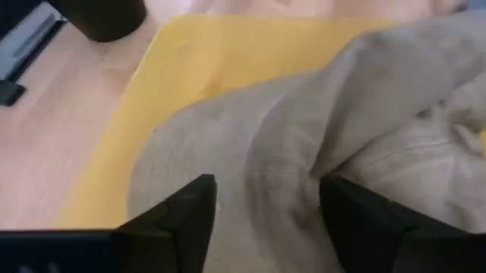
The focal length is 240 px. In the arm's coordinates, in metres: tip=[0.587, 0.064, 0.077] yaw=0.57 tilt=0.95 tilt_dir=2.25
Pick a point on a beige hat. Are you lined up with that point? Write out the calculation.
Beige hat: at (318, 152)
Going straight down, the gripper lands at: (267, 179)
Error right in the image: about 0.020 m
Error up in the image: about 0.002 m
Image right, in the arm's axes = (cos(yaw), sin(yaw)) = (cos(0.57), sin(0.57)) = (0.842, 0.540)
Image up, in the arm's axes = (-sin(yaw), cos(yaw)) = (-0.540, 0.842)
Move = error right * image right + error up * image up = 0.020 * (0.842, 0.540) + 0.002 * (-0.540, 0.842) = (0.016, 0.012) m
Goal = tip + move = (0.587, 0.064) + (0.016, 0.012) = (0.603, 0.076) m
Length of the move = sqrt(0.016^2 + 0.012^2) = 0.02000 m
Lined up (within 0.02 m)? 0.02000 >= 0.02, so no
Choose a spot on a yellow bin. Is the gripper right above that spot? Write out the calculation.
Yellow bin: at (197, 67)
Going straight down, the gripper lands at: (267, 179)
Error right in the image: about -0.058 m
Error up in the image: about 0.121 m
Image right, in the arm's axes = (cos(yaw), sin(yaw)) = (cos(0.57), sin(0.57)) = (0.842, 0.540)
Image up, in the arm's axes = (-sin(yaw), cos(yaw)) = (-0.540, 0.842)
Move = error right * image right + error up * image up = -0.058 * (0.842, 0.540) + 0.121 * (-0.540, 0.842) = (-0.114, 0.071) m
Goal = tip + move = (0.587, 0.064) + (-0.114, 0.071) = (0.473, 0.135) m
Length of the move = sqrt((-0.114)^2 + 0.071^2) = 0.134 m
Lined up (within 0.02 m)? 0.134 >= 0.02, so no
